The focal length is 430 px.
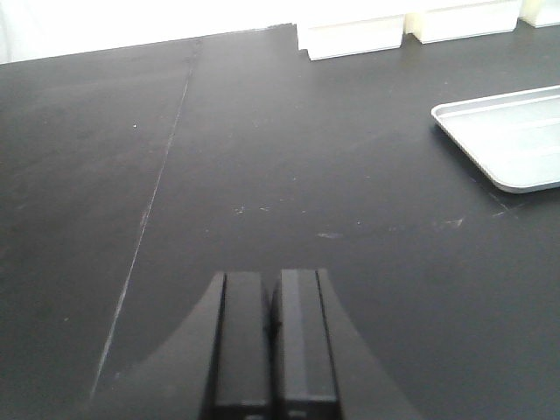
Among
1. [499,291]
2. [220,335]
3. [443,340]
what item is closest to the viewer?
[220,335]

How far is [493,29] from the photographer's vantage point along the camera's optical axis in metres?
0.595

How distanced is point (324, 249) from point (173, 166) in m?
0.195

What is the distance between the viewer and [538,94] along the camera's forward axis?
1.420 feet

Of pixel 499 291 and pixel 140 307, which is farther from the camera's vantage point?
pixel 140 307

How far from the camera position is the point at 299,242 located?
1.055 feet

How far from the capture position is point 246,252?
32.1 cm

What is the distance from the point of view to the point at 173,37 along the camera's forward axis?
0.785 meters

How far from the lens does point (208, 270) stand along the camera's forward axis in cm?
31.1

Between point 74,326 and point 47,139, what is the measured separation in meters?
0.312

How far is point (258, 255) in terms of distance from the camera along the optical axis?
317mm

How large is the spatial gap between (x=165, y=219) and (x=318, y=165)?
14.6 centimetres

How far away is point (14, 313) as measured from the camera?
0.301 m

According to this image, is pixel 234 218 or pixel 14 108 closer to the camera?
pixel 234 218

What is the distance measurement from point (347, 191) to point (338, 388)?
0.298 m

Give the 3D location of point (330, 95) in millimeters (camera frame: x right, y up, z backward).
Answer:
(70, 115, -515)

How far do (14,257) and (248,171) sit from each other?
20.7 centimetres

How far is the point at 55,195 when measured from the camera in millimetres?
418

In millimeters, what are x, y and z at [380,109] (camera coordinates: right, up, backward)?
(118, 89, -469)

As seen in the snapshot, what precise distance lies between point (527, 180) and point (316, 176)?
0.542 ft

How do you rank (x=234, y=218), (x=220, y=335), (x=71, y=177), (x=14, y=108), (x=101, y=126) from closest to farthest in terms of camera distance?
(x=220, y=335)
(x=234, y=218)
(x=71, y=177)
(x=101, y=126)
(x=14, y=108)

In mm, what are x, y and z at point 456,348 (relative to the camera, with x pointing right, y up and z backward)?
(101, -86, -239)

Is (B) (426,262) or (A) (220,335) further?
(B) (426,262)
